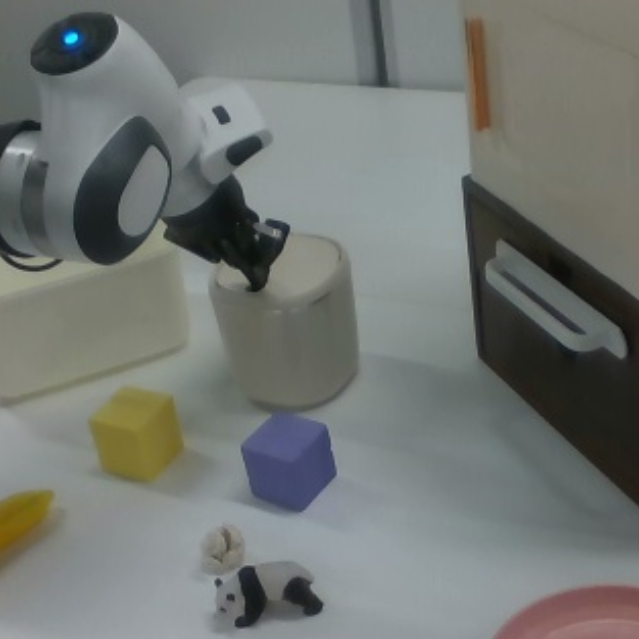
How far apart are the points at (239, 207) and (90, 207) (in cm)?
21.1
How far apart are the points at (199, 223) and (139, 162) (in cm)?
15.3
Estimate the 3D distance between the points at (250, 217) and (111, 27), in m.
0.24
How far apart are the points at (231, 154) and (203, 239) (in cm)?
9.4
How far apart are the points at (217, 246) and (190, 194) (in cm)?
12.4
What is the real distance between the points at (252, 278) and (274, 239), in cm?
9.4
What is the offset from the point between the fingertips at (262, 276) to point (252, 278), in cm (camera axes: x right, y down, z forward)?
-0.9, 0.3, -1.6
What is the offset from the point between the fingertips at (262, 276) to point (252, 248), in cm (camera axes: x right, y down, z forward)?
-0.7, -2.4, -4.4
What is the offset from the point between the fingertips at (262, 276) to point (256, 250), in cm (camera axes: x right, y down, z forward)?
-0.2, -2.1, -5.0
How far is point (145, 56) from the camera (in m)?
0.93
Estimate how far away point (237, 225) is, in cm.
109.2
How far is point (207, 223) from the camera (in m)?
1.06
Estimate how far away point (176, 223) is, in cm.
105.9
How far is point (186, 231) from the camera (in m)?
1.07
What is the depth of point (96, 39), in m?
0.90
